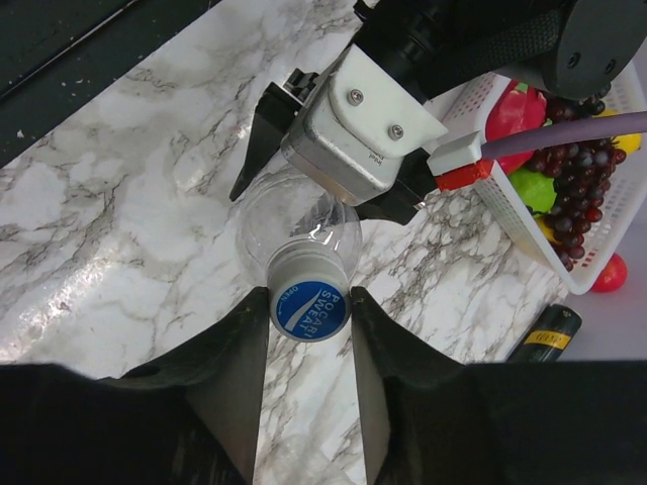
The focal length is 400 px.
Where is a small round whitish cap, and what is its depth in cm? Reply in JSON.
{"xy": [306, 277], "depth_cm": 13.2}
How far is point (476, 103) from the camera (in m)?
0.437
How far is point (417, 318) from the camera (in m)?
0.554
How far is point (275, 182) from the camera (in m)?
0.189
